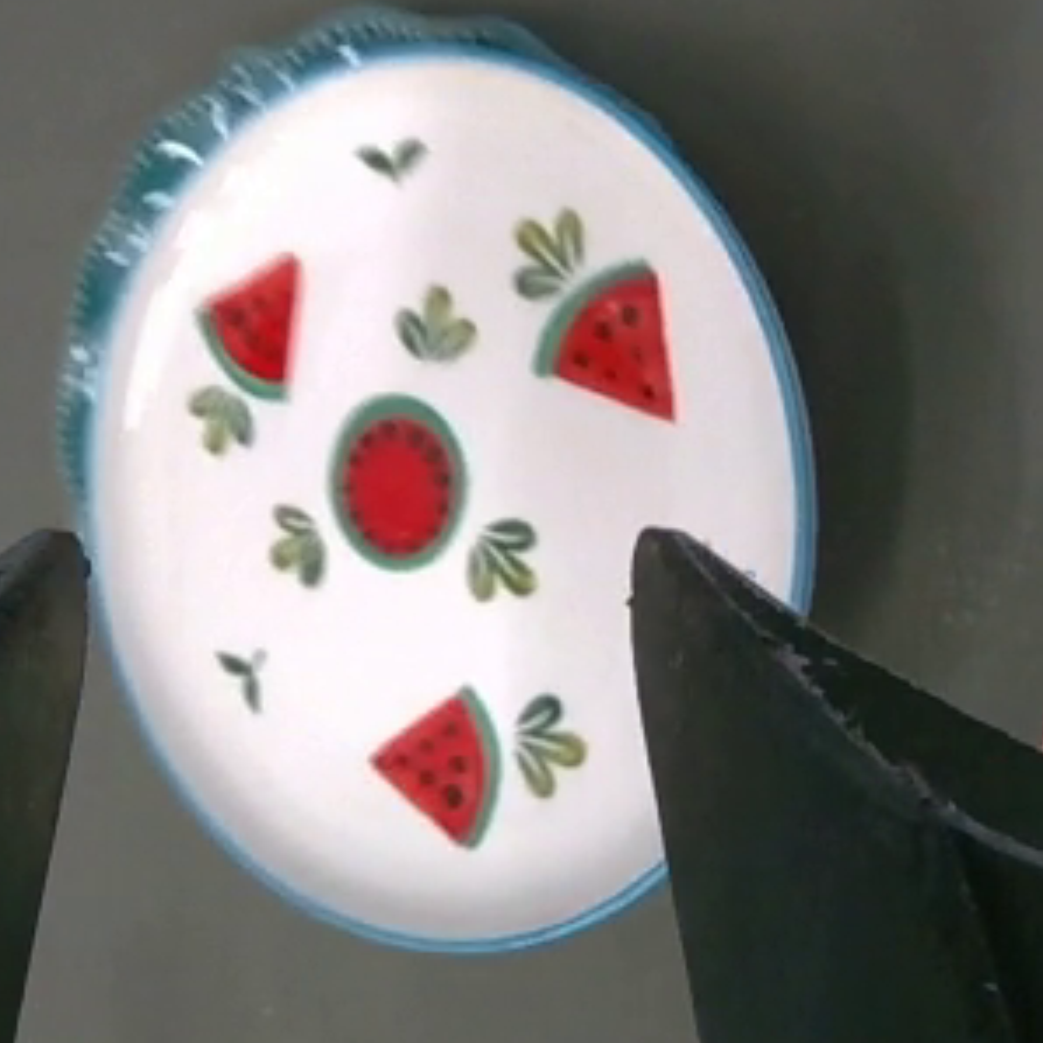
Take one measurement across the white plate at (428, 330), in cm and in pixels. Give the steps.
Actual span: about 21.5 cm
Edge pixels: (278, 52), (608, 911)
Span in pixels = sqrt((608 - 278)^2 + (911 - 52)^2) = 920 px
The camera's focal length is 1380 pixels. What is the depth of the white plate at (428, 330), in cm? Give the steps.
Depth = focal length * actual span / span in pixels = 1380 * 21.5 / 920 = 32.2 cm
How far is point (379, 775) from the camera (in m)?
0.331
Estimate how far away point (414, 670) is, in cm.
32.7
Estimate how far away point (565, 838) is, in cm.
29.7
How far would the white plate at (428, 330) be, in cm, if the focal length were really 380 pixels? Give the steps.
Depth = focal length * actual span / span in pixels = 380 * 21.5 / 920 = 8.9 cm
